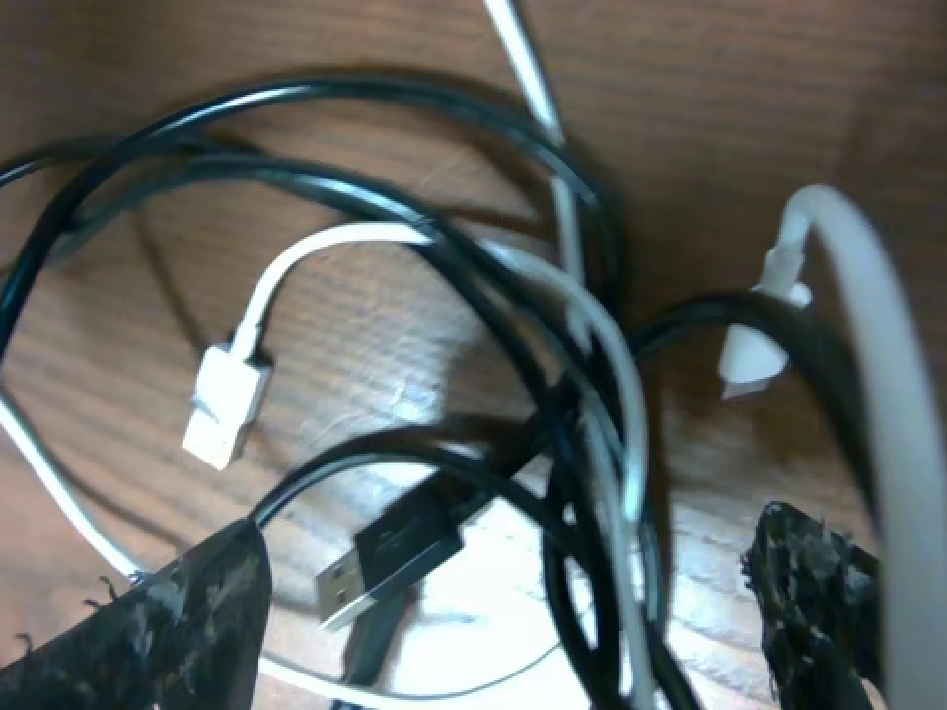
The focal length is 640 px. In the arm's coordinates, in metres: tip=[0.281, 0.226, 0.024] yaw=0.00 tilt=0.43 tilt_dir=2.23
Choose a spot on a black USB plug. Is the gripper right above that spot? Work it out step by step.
Black USB plug: pixel (409, 541)
Spot straight below the gripper: (531, 527)
Offset right in the picture ≈ -0.024 m
Offset up in the picture ≈ -0.006 m
Picture right, in the arm's axes = (cos(yaw), sin(yaw)) = (cos(0.00), sin(0.00)) = (1.000, 0.000)
Picture up, in the arm's axes = (-sin(yaw), cos(yaw)) = (0.000, 1.000)
Move = offset right * picture right + offset up * picture up = -0.024 * (1.000, 0.000) + (-0.006) * (0.000, 1.000) = (-0.024, -0.006) m
Goal = tip + move = (0.281, 0.226) + (-0.024, -0.006) = (0.257, 0.220) m
Length of the move = sqrt((-0.024)^2 + (-0.006)^2) = 0.025 m
Lined up (within 0.02 m)? 0.025 >= 0.02, so no
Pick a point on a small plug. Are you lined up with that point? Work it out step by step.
Small plug: pixel (233, 377)
Spot straight below the gripper: (531, 527)
Offset right in the picture ≈ -0.068 m
Offset up in the picture ≈ 0.025 m
Picture right, in the arm's axes = (cos(yaw), sin(yaw)) = (cos(0.00), sin(0.00)) = (1.000, 0.000)
Picture up, in the arm's axes = (-sin(yaw), cos(yaw)) = (0.000, 1.000)
Move = offset right * picture right + offset up * picture up = -0.068 * (1.000, 0.000) + 0.025 * (0.000, 1.000) = (-0.068, 0.025) m
Goal = tip + move = (0.281, 0.226) + (-0.068, 0.025) = (0.213, 0.251) m
Length of the move = sqrt((-0.068)^2 + 0.025^2) = 0.072 m
Lined up (within 0.02 m)? 0.072 >= 0.02, so no
